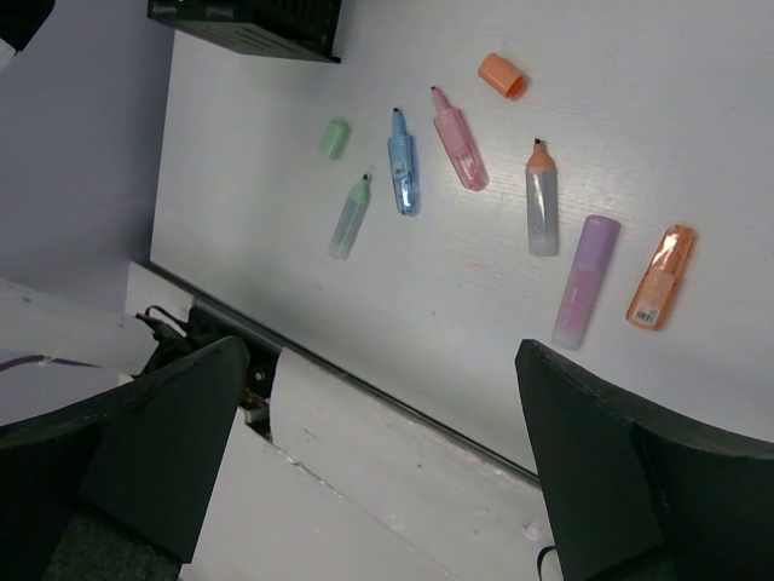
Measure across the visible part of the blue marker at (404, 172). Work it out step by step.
Real span ≈ 11.4 cm
Endpoints: (397, 108), (409, 215)
Span in the image = √((409 - 397)² + (215 - 108)²) = 108 px
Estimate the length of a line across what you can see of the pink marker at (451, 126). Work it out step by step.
Real span ≈ 11.4 cm
Endpoints: (434, 88), (480, 189)
Span in the image = √((480 - 434)² + (189 - 88)²) = 111 px
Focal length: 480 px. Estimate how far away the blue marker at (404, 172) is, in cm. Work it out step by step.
Distance from the camera = focal length · real span / span in the image = 480 · 11.4 / 108 = 50.7 cm
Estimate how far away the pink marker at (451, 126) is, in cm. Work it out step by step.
Distance from the camera = focal length · real span / span in the image = 480 · 11.4 / 111 = 49.3 cm
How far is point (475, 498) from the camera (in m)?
0.483
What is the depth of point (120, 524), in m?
0.084
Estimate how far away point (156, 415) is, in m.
0.096
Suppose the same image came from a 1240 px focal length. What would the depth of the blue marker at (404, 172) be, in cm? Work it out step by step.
Distance from the camera = focal length · real span / span in the image = 1240 · 11.4 / 108 = 130.9 cm
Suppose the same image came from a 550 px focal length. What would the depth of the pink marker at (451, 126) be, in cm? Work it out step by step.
Distance from the camera = focal length · real span / span in the image = 550 · 11.4 / 111 = 56.5 cm
